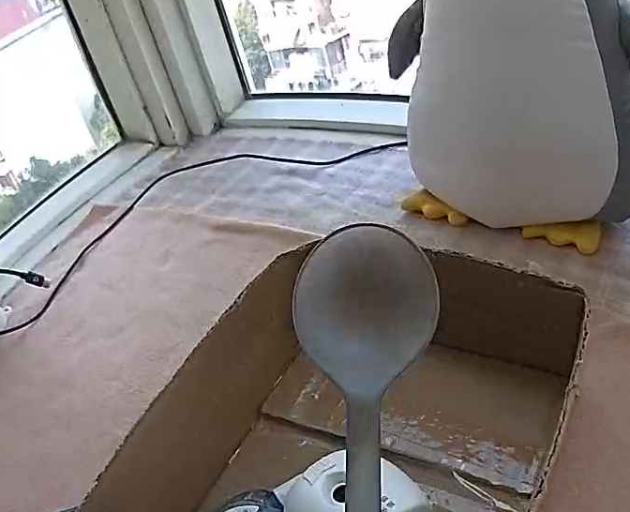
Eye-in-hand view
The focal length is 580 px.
Is point (112, 25) or is point (470, 148) the farther one from the camera?
point (112, 25)
What depth would a depth sensor at the camera report for point (239, 235)? Measure in mm. Number only.
479
How far into the scene is point (577, 225), counting from the camera? Measure in mm. Number only.
381
